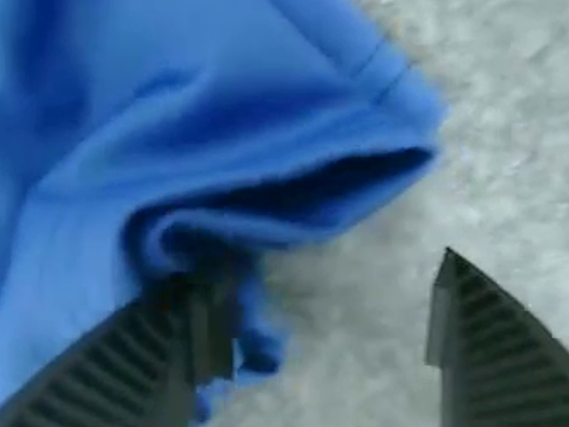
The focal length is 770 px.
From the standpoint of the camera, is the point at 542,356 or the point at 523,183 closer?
the point at 542,356

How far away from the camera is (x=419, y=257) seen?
14.7cm

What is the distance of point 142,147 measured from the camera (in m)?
0.132

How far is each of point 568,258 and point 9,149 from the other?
0.336 feet

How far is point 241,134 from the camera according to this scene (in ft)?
0.425

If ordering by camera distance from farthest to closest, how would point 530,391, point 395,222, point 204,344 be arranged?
point 395,222
point 204,344
point 530,391

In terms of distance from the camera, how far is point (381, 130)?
126mm

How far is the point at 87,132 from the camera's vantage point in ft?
0.446

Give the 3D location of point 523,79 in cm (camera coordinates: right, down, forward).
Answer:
(4.2, -2.3, 13.4)

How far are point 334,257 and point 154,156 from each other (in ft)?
0.135

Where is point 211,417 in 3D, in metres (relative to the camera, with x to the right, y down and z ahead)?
(-0.015, 0.043, 0.166)

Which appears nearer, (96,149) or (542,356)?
(542,356)

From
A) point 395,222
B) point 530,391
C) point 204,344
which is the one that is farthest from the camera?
point 395,222

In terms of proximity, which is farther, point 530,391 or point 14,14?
point 14,14

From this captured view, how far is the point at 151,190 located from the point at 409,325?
57mm

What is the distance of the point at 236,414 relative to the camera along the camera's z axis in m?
0.165

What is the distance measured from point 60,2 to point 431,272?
83 millimetres

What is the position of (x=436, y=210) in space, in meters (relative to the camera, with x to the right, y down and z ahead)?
(0.028, -0.001, 0.144)

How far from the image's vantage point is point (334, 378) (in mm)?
158

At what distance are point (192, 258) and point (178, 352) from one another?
1.00 inches

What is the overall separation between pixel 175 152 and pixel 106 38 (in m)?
0.023

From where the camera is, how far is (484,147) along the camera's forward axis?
0.139 metres

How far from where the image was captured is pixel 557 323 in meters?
0.146
